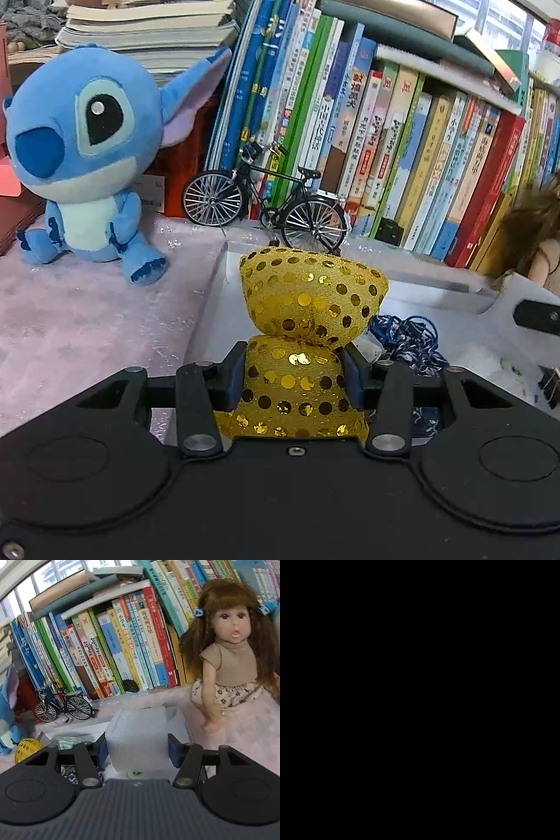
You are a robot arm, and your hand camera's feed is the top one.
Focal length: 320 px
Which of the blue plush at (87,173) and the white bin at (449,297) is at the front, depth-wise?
the blue plush
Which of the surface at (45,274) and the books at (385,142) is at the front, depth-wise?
the surface at (45,274)
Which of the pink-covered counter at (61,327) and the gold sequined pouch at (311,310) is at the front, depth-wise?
the gold sequined pouch
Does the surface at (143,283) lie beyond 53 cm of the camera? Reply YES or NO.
NO
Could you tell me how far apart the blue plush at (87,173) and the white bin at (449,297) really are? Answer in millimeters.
341 mm
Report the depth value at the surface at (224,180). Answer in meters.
0.314 m
